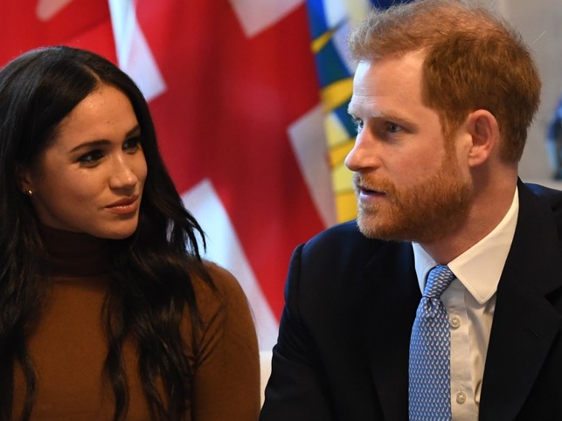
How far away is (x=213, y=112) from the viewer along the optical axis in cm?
522

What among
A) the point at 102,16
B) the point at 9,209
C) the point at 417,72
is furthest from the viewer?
the point at 102,16

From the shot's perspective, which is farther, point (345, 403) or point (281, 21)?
point (281, 21)

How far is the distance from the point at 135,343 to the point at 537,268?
76 cm

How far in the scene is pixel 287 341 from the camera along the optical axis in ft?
11.1

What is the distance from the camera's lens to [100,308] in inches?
142

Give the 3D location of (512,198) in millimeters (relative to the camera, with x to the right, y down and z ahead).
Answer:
(322, -16, 3195)

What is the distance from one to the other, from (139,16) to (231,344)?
1683 millimetres

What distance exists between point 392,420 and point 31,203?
836 mm

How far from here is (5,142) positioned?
351 centimetres

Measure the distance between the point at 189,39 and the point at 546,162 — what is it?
1.66 m

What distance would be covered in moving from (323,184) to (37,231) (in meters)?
1.77

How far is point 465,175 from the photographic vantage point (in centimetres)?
303

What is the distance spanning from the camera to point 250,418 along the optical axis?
3.53 metres

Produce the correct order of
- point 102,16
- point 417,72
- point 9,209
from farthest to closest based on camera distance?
1. point 102,16
2. point 9,209
3. point 417,72

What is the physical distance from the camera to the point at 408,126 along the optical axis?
2980 millimetres

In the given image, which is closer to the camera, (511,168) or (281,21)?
(511,168)

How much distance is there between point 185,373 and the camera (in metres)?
3.54

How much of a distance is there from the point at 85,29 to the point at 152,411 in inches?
68.3

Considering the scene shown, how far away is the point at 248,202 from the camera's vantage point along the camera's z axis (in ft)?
17.2

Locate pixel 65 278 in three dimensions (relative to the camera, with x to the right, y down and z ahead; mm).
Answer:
(-344, 108, 3658)

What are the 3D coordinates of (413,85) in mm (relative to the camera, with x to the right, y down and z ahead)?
(171, -162, 2970)
